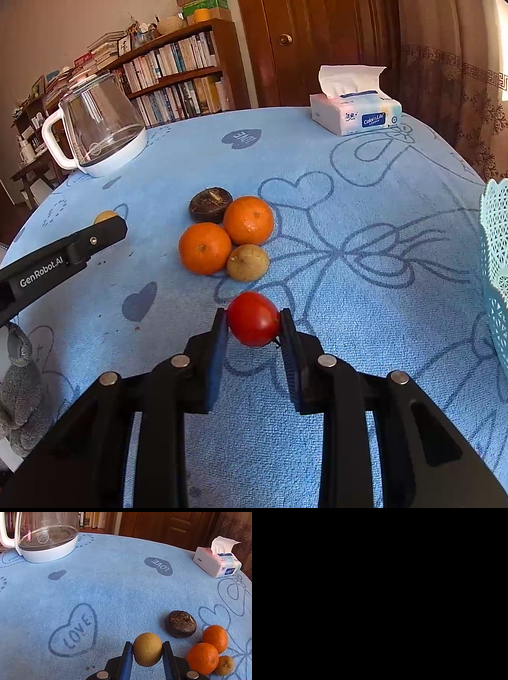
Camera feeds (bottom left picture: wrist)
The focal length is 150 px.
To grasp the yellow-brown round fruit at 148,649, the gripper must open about 2.2 centimeters.
